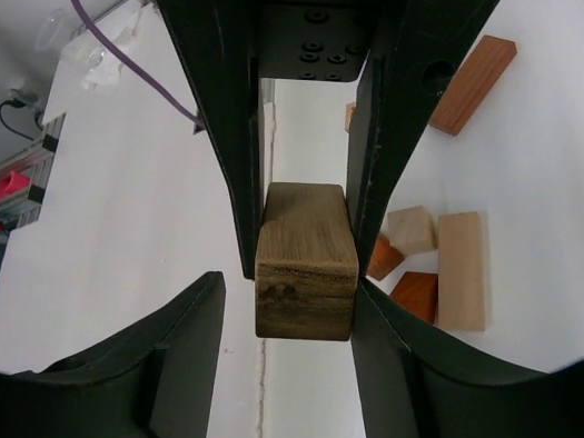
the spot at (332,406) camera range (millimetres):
356
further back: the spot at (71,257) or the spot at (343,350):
spot at (71,257)
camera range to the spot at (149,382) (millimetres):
72
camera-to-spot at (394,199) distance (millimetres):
393
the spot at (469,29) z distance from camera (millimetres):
101
